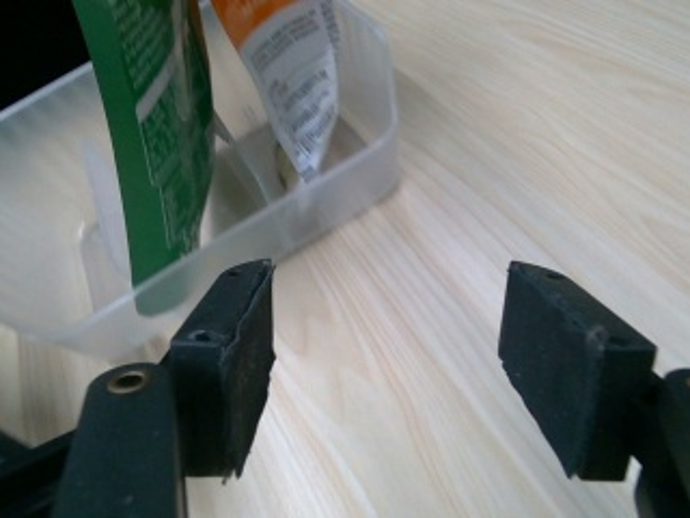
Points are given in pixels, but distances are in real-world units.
Q1. Determine the distance from the spot at (x=356, y=199) to the spot at (x=162, y=106).
A1. ~0.118 m

Q2. Who's farther from the camera here, the spot at (x=74, y=100) or the spot at (x=162, y=106)?
A2. the spot at (x=74, y=100)

Q3. How far is the spot at (x=421, y=236) from me, looking through this camera?
A3. ~0.268 m

Q4. Along the viewing direction, how far away is the spot at (x=423, y=484)?
A4. ~0.200 m

Q5. How far is the spot at (x=423, y=484) from the spot at (x=46, y=255)?
A5. ~0.256 m

Q6. Where along the depth axis is the spot at (x=154, y=335), counting from the camera?
A6. ~0.263 m

Q7. How far is the spot at (x=154, y=335) away from the spot at (x=421, y=236)?
A7. ~0.161 m

Q8. Check: the spot at (x=46, y=255) nearer than 0.2 m to camera? Return a boolean.
A8. false

